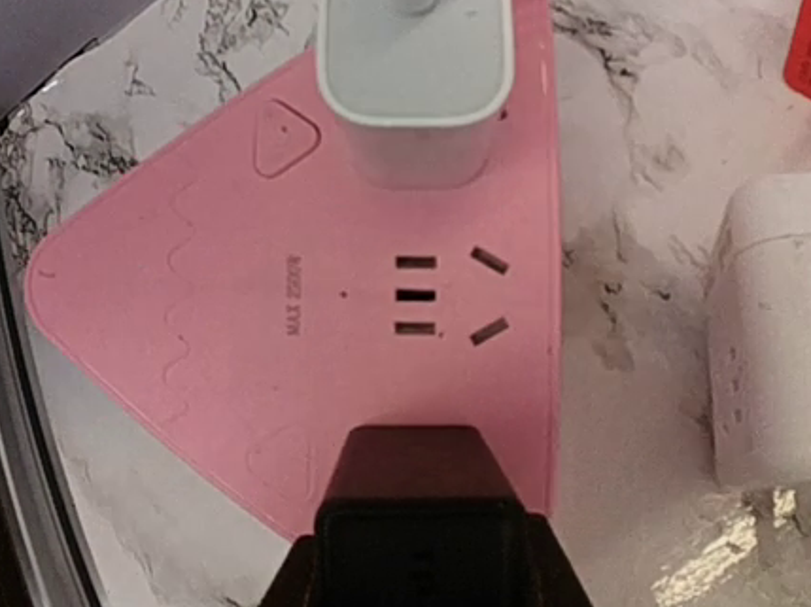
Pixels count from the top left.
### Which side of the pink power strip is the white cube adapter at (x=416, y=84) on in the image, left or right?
right

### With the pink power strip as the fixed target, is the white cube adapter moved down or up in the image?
down

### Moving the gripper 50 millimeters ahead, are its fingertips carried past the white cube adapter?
yep

